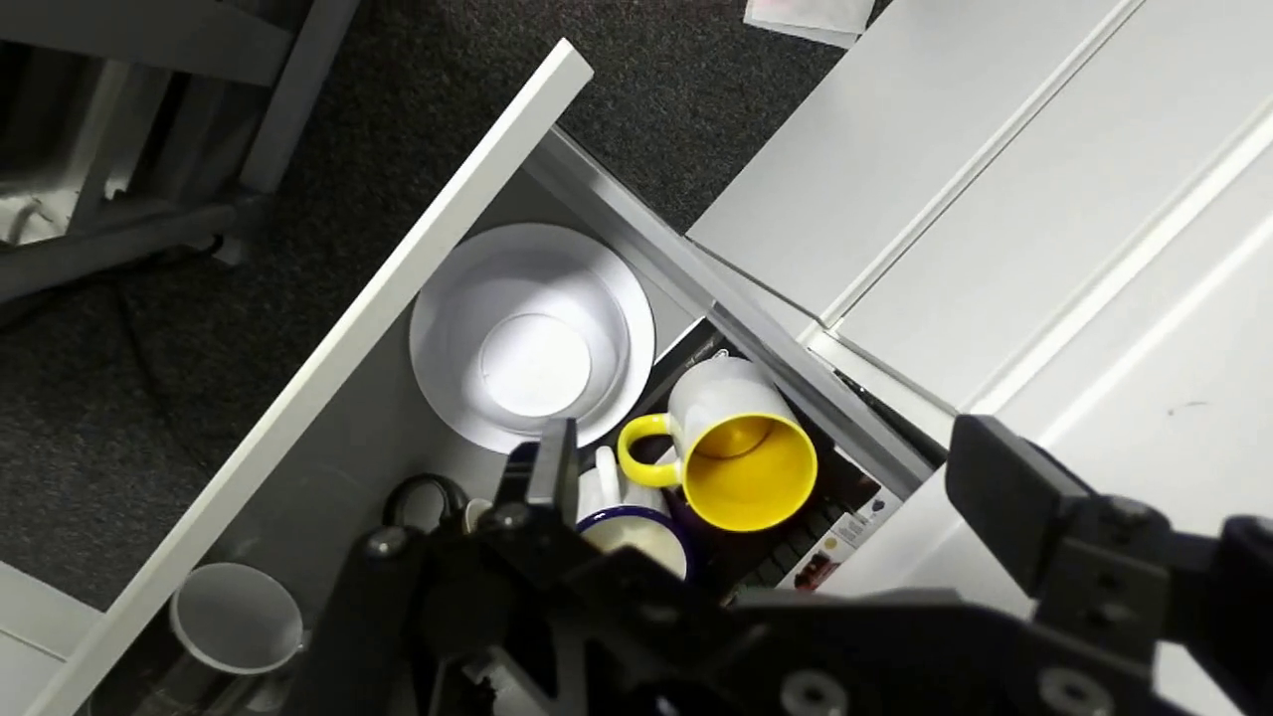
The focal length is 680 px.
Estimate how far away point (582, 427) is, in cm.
49.1
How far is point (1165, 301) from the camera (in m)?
0.31
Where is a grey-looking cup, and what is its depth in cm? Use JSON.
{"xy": [236, 617], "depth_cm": 47.1}
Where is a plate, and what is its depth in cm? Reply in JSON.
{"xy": [538, 359], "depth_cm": 42.8}
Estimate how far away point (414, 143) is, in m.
1.08
